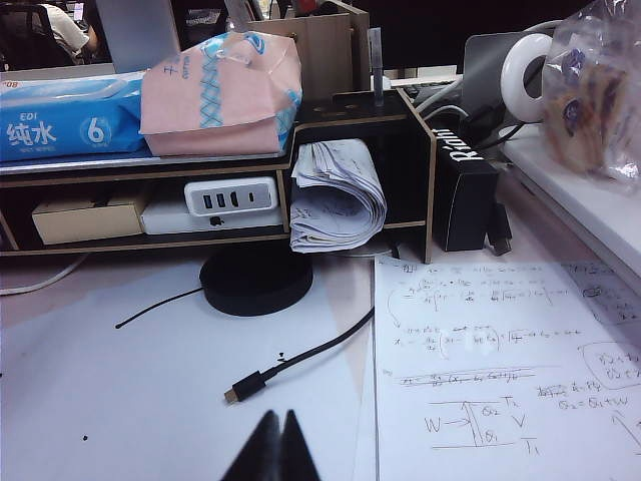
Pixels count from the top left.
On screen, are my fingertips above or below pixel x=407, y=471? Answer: Above
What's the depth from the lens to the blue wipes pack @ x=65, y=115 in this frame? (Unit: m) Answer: Approx. 0.365 m
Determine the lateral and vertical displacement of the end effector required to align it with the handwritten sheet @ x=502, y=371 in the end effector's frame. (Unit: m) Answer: Right by 0.123 m, down by 0.153 m
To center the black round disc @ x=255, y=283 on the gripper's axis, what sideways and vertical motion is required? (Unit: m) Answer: Left by 0.056 m, down by 0.150 m
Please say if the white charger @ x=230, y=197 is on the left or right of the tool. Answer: Left
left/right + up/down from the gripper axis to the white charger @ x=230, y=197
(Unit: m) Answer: Left by 0.079 m, down by 0.092 m
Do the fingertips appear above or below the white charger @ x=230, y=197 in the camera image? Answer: Below
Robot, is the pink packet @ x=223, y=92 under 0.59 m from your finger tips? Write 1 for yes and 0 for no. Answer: 1
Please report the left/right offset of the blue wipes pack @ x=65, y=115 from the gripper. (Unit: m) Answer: Left by 0.205 m
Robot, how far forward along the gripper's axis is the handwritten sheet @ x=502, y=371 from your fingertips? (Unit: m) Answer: Approx. 0.155 m
